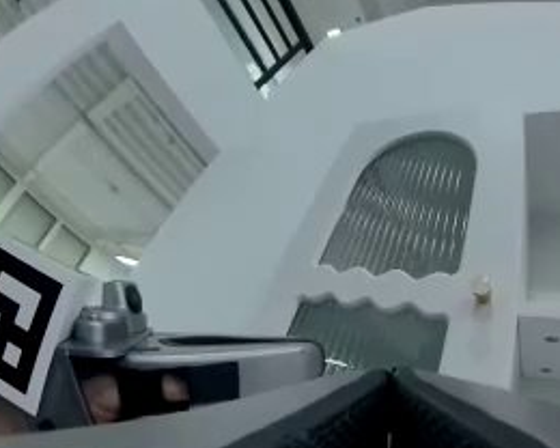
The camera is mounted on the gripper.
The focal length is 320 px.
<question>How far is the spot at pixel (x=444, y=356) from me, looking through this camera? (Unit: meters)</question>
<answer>0.25</answer>
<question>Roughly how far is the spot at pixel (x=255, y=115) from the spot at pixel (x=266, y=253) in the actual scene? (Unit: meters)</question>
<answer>1.21</answer>
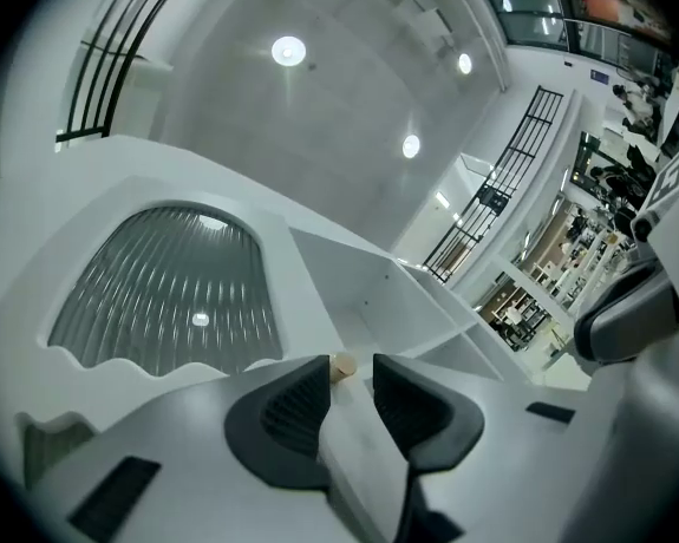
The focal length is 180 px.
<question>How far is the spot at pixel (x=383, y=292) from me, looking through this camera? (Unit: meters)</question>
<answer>0.63</answer>
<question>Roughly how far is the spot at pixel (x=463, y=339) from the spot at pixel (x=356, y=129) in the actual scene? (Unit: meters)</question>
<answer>4.54</answer>
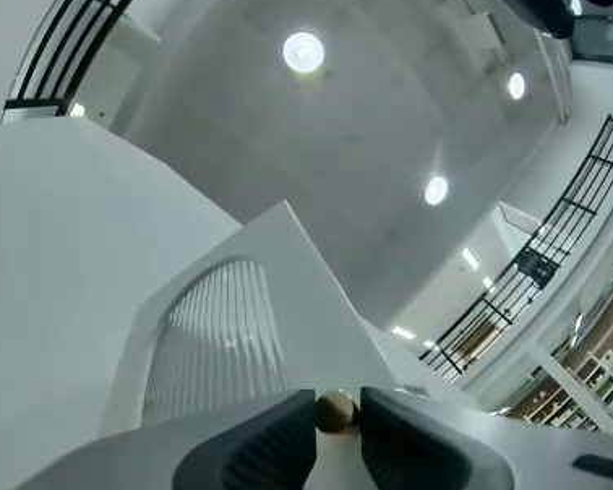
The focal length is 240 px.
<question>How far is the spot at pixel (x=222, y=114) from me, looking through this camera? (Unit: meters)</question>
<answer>3.45</answer>
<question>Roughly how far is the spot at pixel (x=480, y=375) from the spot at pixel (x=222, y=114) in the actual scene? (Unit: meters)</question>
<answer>6.03</answer>
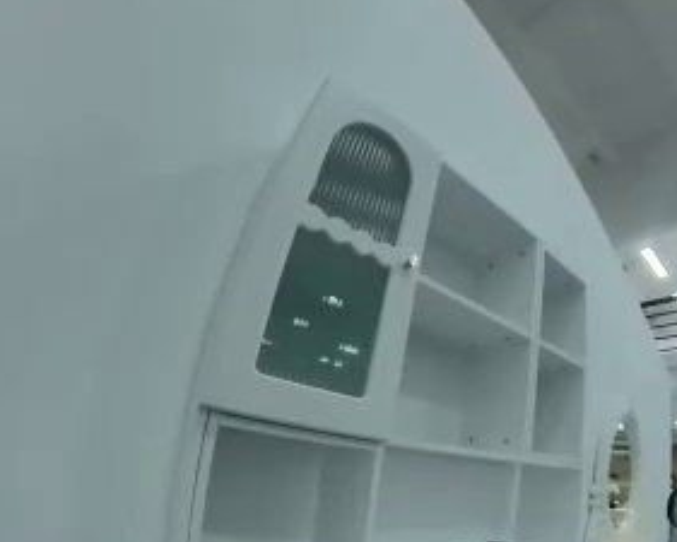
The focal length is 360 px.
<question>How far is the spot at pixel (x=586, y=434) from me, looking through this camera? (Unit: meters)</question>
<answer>0.85</answer>
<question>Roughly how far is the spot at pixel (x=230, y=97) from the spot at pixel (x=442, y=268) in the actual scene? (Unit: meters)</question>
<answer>0.75</answer>
